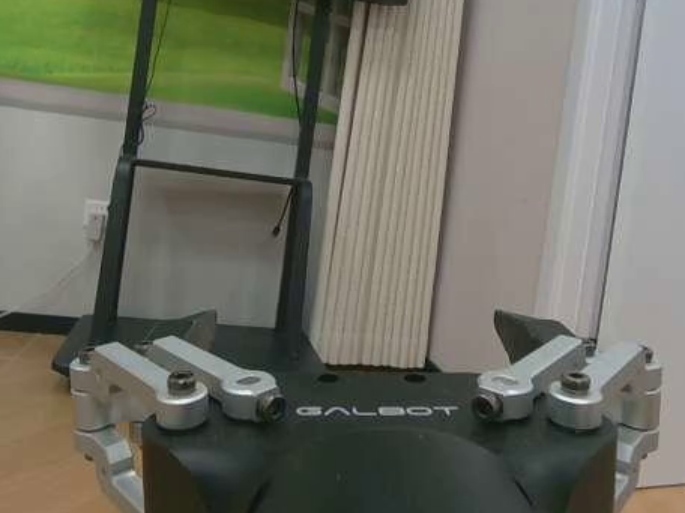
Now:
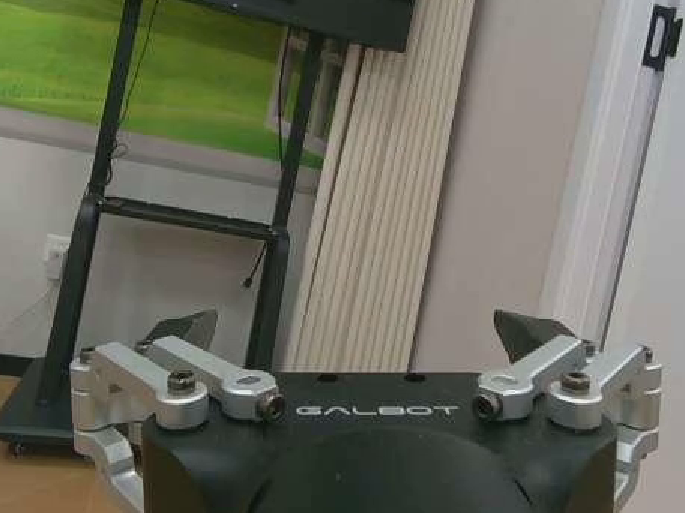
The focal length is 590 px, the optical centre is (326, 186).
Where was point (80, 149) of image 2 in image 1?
[112, 118]
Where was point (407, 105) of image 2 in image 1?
[413, 56]
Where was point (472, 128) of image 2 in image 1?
[475, 73]
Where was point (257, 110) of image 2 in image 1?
[273, 73]
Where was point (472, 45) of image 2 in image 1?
out of view
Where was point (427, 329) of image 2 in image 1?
[447, 265]
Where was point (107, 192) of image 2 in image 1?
[140, 154]
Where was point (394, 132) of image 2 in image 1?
[402, 82]
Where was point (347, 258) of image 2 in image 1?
[367, 203]
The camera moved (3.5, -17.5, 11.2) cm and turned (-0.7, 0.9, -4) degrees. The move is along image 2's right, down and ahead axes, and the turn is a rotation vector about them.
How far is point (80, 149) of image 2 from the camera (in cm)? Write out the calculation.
Same point in image 1: (112, 118)
Lens distortion: small
With the camera's turn undone = (112, 118) rotated by (0.7, -0.9, 4) degrees = (107, 95)
Parallax in y = 95 − 149 = -54 px
Pixels from centre = 95 − 186 = -91 px
Depth = (focal length × move down − pixels from centre × move ahead) / parallax = (590 × (-17.5) − (-91) × 11.2) / (-54) = (-10325 − (-1019.2)) / (-54) = -9305.8 / (-54) = 172.3 cm
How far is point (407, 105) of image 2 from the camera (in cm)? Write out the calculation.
Same point in image 1: (413, 56)
Lens distortion: small
With the camera's turn undone = (413, 56) rotated by (0.7, -0.9, 4) degrees = (413, 55)
Parallax in y = 55 − 105 = -50 px
Pixels from centre = 55 − 186 = -131 px
Depth = (focal length × move down − pixels from centre × move ahead) / parallax = (590 × (-17.5) − (-131) × 11.2) / (-50) = (-10325 − (-1467.2)) / (-50) = -8857.8 / (-50) = 177.2 cm
